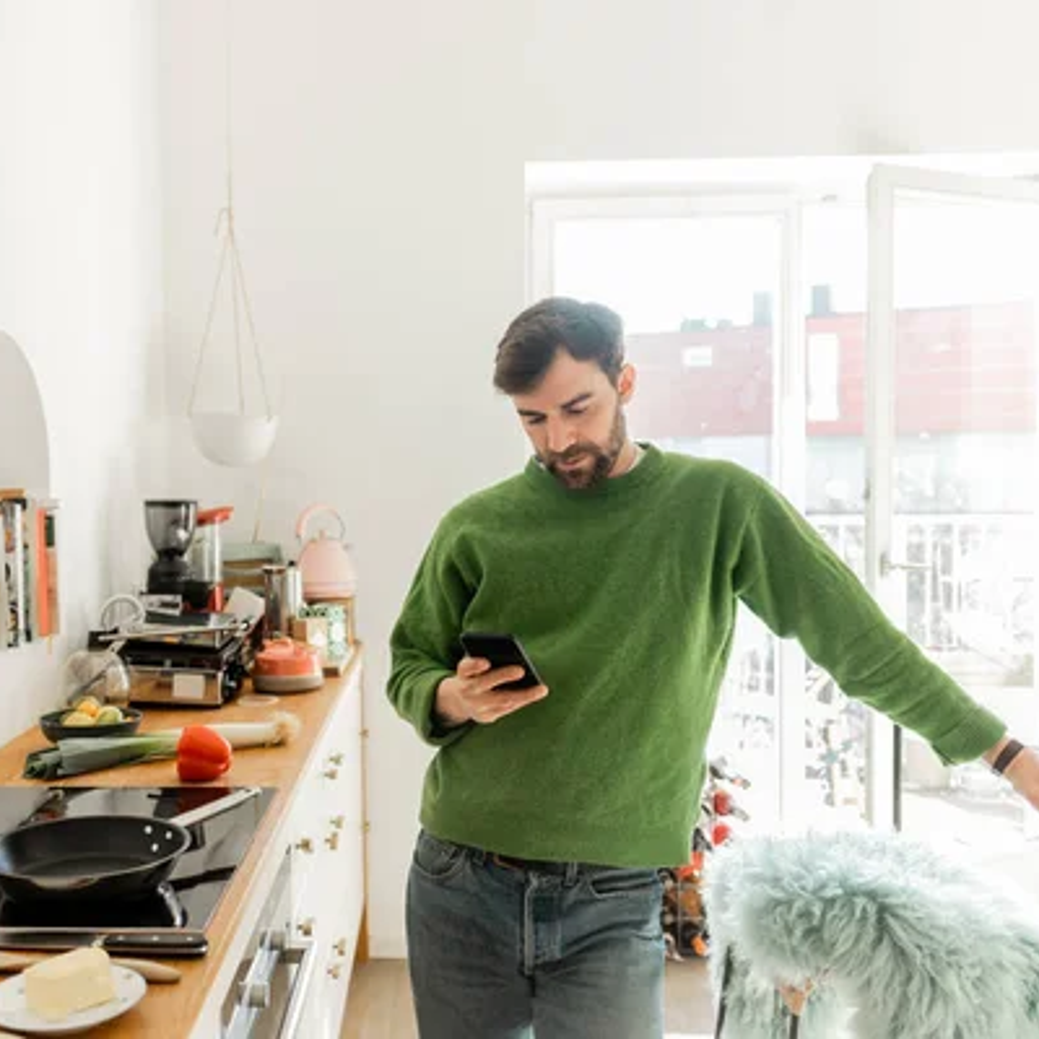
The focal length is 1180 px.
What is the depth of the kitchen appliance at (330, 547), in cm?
307.0
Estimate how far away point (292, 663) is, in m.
2.539
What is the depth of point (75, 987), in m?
0.986
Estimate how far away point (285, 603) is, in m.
2.877
